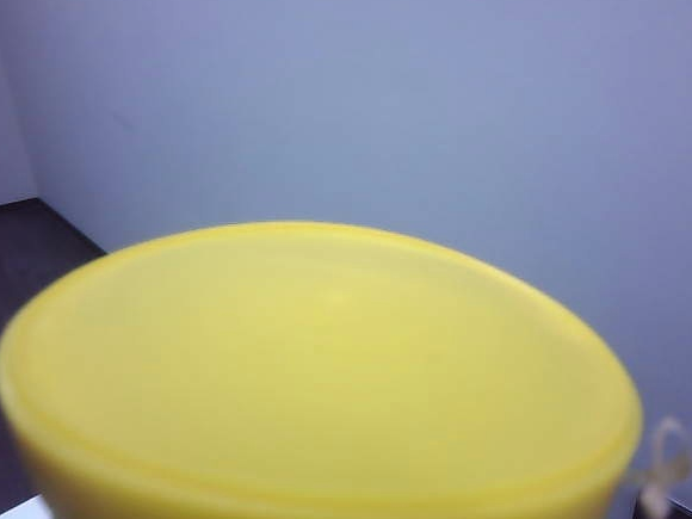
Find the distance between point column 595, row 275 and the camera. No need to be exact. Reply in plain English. About 59 cm.
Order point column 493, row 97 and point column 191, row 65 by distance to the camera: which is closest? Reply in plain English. It's point column 493, row 97.
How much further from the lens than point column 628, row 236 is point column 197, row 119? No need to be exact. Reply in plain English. 63 cm.
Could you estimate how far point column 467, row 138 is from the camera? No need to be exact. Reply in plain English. I'd estimate 66 cm.
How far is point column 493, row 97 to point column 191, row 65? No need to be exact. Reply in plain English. The distance is about 73 cm.
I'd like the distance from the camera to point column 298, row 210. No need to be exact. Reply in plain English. 100 cm, roughly.
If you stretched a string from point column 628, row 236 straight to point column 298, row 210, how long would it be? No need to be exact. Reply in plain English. 59 cm
